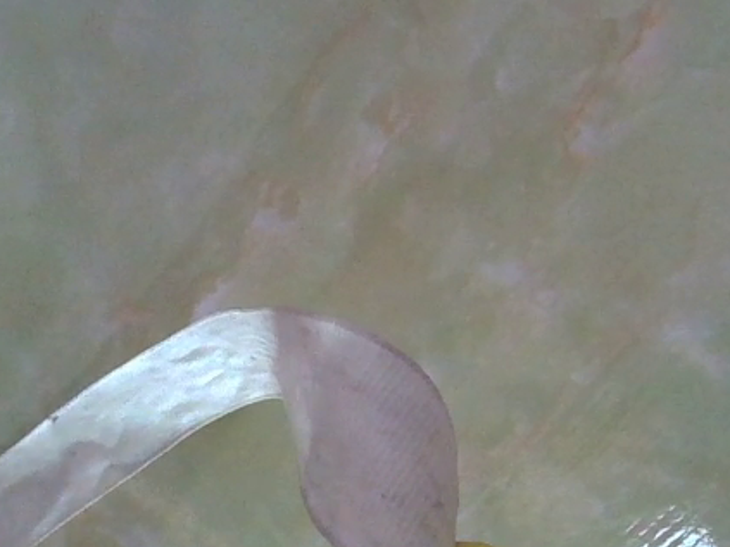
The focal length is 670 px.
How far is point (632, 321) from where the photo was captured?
13.9 centimetres

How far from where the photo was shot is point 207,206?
0.159 metres

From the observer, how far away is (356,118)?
146 mm

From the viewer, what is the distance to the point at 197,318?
166 millimetres

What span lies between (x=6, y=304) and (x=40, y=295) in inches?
0.41

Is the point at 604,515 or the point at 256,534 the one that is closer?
the point at 604,515

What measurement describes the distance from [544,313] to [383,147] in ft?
0.163

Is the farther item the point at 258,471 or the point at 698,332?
the point at 258,471

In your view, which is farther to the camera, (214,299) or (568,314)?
(214,299)

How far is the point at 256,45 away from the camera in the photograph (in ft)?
0.487

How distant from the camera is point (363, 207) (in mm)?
150

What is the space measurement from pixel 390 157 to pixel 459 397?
0.056 metres

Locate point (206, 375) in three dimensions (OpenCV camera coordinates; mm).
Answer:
(-38, 25, 169)

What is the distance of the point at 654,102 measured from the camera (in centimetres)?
13.0

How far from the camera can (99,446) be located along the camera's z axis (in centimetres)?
18.1

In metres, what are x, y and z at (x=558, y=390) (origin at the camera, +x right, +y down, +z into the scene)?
(0.043, 0.026, 0.147)

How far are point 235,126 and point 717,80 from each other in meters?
0.100

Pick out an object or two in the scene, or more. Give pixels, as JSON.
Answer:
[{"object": "translucent band", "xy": [359, 452]}]
